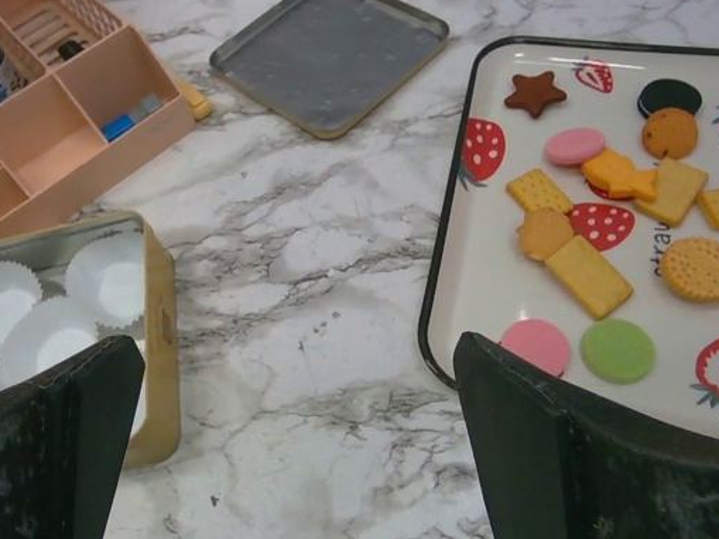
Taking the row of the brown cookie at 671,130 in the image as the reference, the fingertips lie below it.
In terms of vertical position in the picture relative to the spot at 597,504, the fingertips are further up.
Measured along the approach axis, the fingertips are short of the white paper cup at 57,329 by 0.171 metres.
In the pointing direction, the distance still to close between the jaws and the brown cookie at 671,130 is 0.291 metres.
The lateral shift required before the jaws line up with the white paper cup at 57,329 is 0.197 metres to the left.
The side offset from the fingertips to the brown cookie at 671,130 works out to 0.295 metres to the right.
